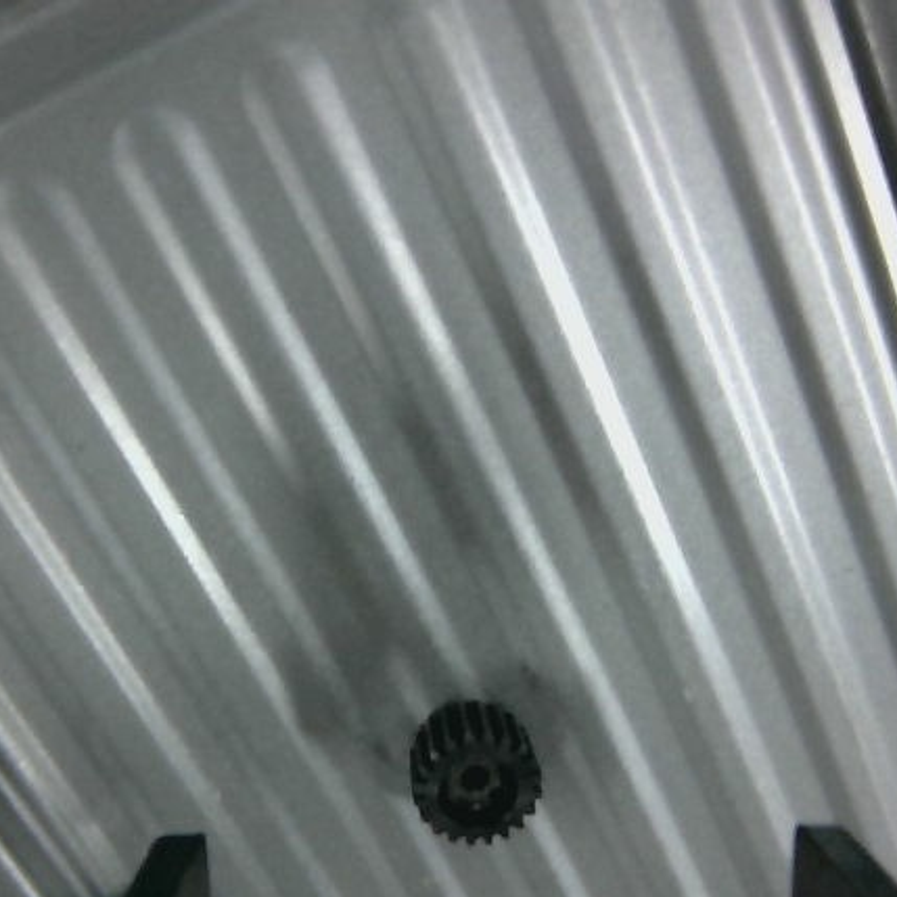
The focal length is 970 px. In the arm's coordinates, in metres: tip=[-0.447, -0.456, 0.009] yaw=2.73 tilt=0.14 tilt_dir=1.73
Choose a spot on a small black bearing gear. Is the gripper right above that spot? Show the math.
Small black bearing gear: pixel (471, 774)
Where the gripper would land: (490, 839)
Gap right in the picture: about -0.003 m
Gap up in the picture: about 0.010 m
Picture right, in the arm's axes = (cos(yaw), sin(yaw)) = (cos(2.73), sin(2.73)) = (-0.916, 0.400)
Picture up, in the arm's axes = (-sin(yaw), cos(yaw)) = (-0.400, -0.916)
Move = gap right * picture right + gap up * picture up = -0.003 * (-0.916, 0.400) + 0.010 * (-0.400, -0.916) = (-0.001, -0.010) m
Target = tip + move = (-0.447, -0.456) + (-0.001, -0.010) = (-0.448, -0.466) m
Distance to move = sqrt((-0.001)^2 + (-0.010)^2) = 0.010 m
Lined up (within 0.02 m)? 0.010 < 0.02, so yes
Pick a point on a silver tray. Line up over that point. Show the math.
Silver tray: pixel (626, 312)
Where the gripper would land: (490, 839)
Gap right in the picture: about 0.023 m
Gap up in the picture: about 0.087 m
Picture right, in the arm's axes = (cos(yaw), sin(yaw)) = (cos(2.73), sin(2.73)) = (-0.916, 0.400)
Picture up, in the arm's axes = (-sin(yaw), cos(yaw)) = (-0.400, -0.916)
Move = gap right * picture right + gap up * picture up = 0.023 * (-0.916, 0.400) + 0.087 * (-0.400, -0.916) = (-0.056, -0.070) m
Target = tip + move = (-0.447, -0.456) + (-0.056, -0.070) = (-0.503, -0.526) m
Distance to move = sqrt((-0.056)^2 + (-0.070)^2) = 0.090 m
Already lined up (within 0.02 m)? 0.090 >= 0.02, so no
